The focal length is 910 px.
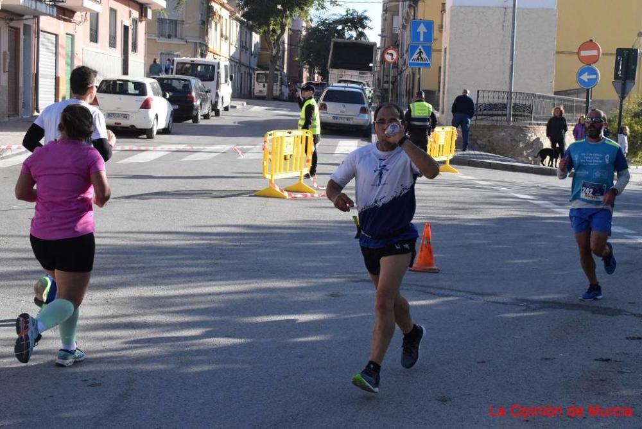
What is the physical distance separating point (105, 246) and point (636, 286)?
5.32 m

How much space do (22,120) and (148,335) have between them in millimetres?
23816

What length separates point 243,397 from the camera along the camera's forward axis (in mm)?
4957

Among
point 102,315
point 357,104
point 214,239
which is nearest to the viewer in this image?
point 102,315

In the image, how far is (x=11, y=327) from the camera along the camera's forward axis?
6.27 meters

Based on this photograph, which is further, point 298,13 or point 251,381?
point 298,13

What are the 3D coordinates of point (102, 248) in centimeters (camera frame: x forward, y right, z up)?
(938, -226, -36)

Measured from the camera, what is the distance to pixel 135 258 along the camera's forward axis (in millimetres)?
8977

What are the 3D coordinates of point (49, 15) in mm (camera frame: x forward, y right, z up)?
(29047, -8694, 6390)

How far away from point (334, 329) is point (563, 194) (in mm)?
11486

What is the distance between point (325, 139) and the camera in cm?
2809

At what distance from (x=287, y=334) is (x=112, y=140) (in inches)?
73.7

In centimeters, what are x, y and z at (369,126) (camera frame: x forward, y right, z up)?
(2995, 160, 290)

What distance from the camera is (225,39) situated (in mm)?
72188

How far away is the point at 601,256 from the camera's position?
26.6ft

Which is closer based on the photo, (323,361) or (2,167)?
(323,361)

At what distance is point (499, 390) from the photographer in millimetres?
5219

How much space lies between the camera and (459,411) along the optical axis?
484cm

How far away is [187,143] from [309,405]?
1956 cm

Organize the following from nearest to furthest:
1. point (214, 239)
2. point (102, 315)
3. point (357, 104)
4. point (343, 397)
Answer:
point (343, 397)
point (102, 315)
point (214, 239)
point (357, 104)

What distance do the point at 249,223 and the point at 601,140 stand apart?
4.83 metres

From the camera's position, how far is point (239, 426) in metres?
4.51
